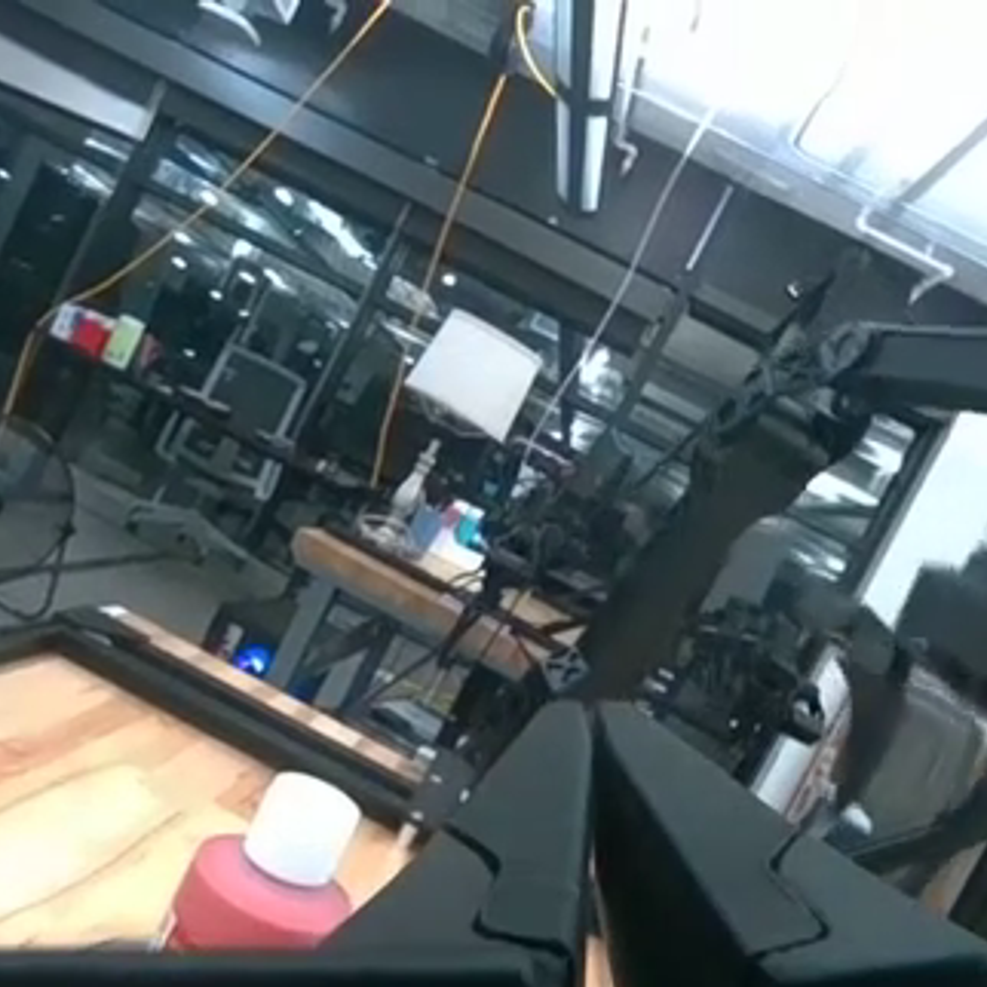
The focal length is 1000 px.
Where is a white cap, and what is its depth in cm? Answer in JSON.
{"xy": [301, 826], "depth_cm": 27.4}
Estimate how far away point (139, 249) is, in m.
3.965
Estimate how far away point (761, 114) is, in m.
3.616
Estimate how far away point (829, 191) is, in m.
3.710
